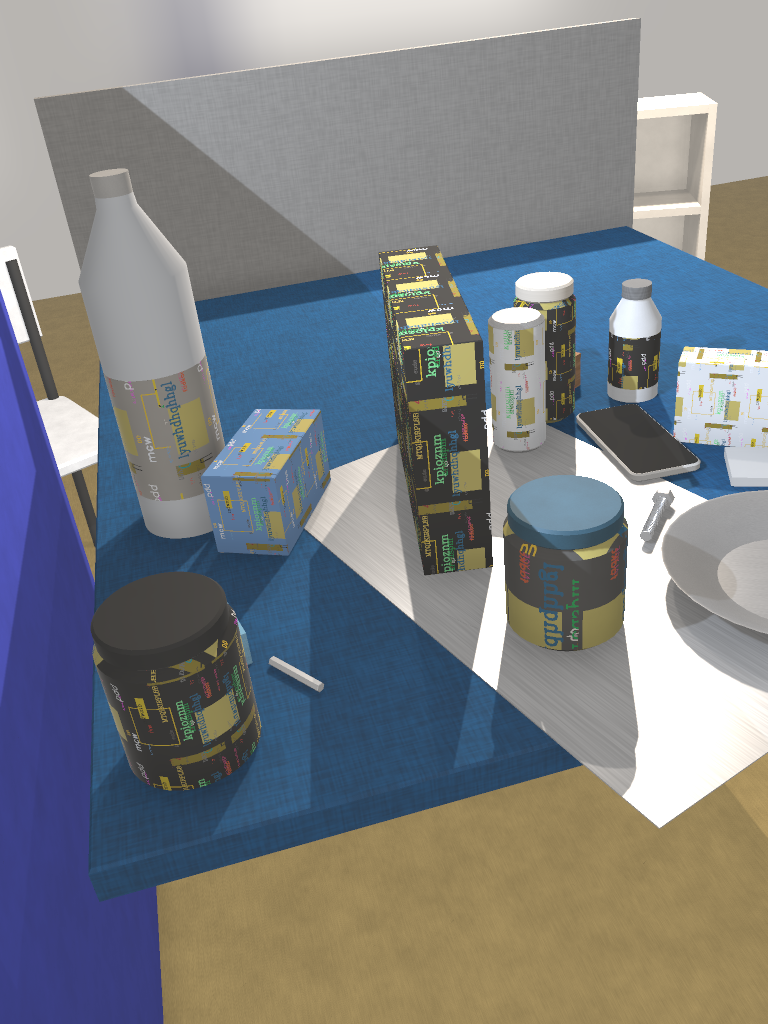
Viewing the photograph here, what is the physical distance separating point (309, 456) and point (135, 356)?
0.18m

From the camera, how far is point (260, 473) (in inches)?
29.71

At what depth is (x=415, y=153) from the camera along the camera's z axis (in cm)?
142.5

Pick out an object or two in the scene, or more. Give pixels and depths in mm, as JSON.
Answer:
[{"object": "jar", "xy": [565, 562], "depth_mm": 598}, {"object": "can", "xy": [517, 379], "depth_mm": 859}]

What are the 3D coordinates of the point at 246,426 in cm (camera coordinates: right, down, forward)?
(-12.6, -7.9, 83.7)

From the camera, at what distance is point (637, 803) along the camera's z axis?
1.723 ft

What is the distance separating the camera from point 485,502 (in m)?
0.71

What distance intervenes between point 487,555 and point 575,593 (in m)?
0.13

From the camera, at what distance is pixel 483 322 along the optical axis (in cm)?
123.5

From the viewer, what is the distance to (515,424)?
88.3 centimetres

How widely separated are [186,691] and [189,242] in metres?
1.04

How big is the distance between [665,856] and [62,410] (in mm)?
1707

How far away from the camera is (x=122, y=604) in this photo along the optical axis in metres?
0.55

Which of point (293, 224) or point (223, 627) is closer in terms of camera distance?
point (223, 627)

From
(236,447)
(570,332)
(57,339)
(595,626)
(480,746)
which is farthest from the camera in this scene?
(57,339)

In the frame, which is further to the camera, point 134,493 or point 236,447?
point 134,493

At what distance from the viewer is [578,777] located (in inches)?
67.26

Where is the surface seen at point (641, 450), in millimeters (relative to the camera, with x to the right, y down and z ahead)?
(245, -59, 866)
